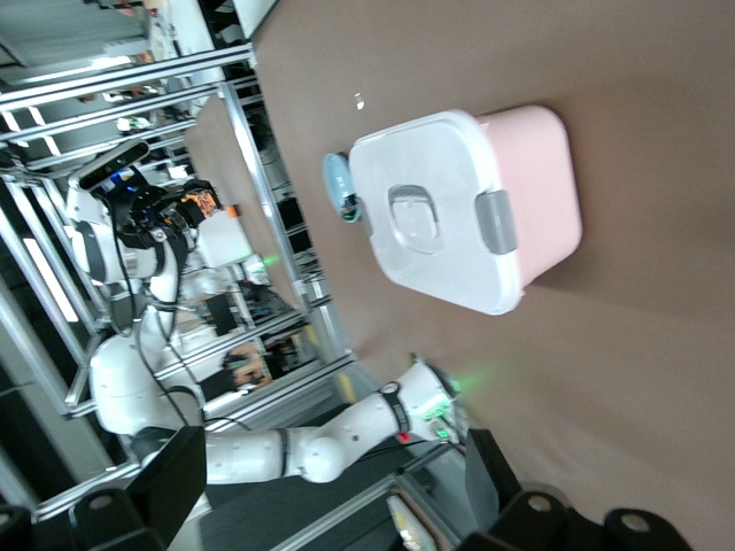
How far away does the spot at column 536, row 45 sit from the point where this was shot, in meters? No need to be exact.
0.50 m.

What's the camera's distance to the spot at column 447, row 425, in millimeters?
1082 mm.

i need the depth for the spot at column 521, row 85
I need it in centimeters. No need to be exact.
54 cm.

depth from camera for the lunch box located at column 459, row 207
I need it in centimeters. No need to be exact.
49 cm.

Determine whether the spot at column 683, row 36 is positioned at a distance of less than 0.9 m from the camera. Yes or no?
Yes.

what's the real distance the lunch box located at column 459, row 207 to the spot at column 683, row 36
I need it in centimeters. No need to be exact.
24 cm.

